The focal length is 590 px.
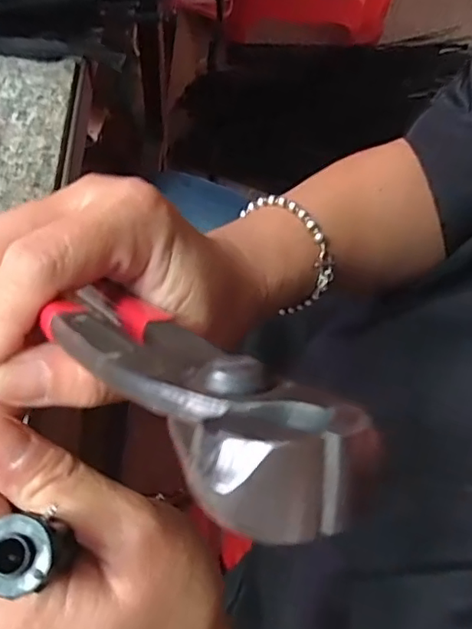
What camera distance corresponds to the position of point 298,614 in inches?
13.95

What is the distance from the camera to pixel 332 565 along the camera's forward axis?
12.06 inches

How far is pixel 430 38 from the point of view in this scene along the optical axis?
1.364m

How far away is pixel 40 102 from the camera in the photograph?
15.18 inches

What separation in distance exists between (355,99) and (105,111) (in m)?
0.566

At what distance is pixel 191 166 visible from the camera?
1.266m

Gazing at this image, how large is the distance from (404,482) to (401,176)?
0.486ft

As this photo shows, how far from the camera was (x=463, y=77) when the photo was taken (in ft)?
1.092

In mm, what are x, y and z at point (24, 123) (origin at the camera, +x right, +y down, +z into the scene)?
(-141, -126, 381)

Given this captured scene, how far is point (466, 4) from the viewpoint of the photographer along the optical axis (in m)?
1.456

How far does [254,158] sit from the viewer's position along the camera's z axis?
50.79 inches

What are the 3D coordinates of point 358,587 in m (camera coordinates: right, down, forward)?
(0.056, 0.128, 0.278)

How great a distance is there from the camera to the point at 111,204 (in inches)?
6.60

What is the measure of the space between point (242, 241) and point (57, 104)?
217 millimetres

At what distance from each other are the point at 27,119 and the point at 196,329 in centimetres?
26.8

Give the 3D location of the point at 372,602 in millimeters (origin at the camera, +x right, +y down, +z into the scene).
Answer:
(60, 130, 267)
